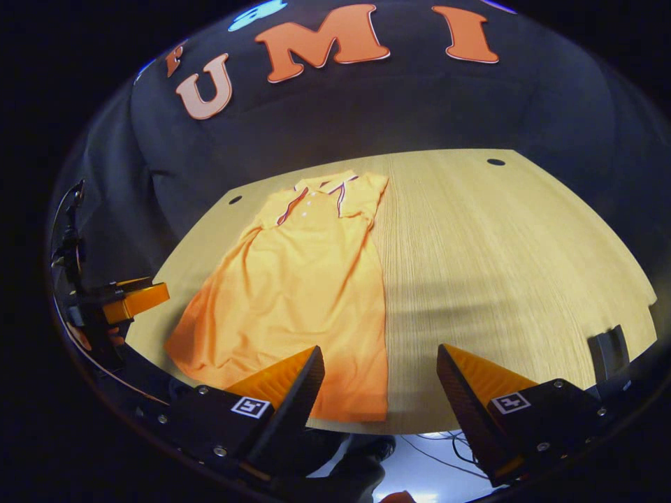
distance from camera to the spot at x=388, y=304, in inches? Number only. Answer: 9.8
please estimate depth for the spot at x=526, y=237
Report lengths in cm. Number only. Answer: 24.7
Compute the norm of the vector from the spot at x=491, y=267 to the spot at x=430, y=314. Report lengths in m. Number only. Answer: 0.110
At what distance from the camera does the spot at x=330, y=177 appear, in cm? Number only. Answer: 57.4
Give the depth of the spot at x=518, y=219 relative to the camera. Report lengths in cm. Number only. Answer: 27.8
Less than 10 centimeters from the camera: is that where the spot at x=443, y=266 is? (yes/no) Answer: no
